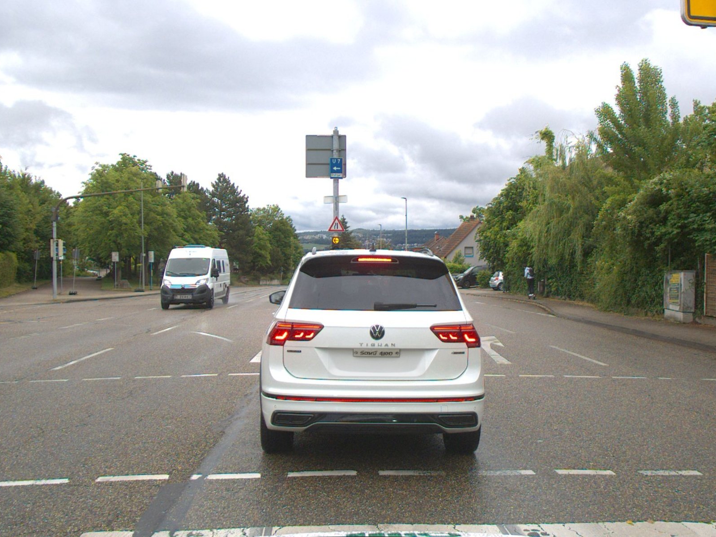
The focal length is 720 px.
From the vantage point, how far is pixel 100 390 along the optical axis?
31.4 ft

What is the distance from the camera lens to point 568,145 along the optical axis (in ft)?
112

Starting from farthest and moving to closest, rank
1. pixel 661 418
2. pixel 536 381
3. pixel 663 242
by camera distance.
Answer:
pixel 663 242 > pixel 536 381 > pixel 661 418

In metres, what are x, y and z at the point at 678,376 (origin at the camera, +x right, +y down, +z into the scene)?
(4.82, 1.55, 10.84)

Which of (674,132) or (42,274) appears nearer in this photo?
(674,132)

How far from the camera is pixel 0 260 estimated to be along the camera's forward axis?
4378cm

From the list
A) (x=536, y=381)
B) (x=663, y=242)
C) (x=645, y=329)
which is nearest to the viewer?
(x=536, y=381)

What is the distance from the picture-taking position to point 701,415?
7.92 meters

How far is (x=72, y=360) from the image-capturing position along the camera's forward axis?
41.7ft

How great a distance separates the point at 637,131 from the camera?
917 inches

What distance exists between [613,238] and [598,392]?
16.0 metres

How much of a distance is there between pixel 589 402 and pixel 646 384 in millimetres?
1918

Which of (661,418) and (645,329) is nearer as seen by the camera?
(661,418)

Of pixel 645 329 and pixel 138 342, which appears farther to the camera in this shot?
pixel 645 329

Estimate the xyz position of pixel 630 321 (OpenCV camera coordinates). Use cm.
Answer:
(793, 146, 2093)

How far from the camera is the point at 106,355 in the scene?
13323 millimetres

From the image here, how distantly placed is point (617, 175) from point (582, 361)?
12532mm

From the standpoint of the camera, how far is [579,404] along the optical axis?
832 cm

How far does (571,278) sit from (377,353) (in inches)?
1295

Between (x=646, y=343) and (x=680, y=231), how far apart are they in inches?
192

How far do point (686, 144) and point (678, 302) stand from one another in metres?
5.39

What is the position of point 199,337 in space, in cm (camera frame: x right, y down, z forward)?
(-369, 152, 1684)

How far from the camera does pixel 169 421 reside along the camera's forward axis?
23.8 feet
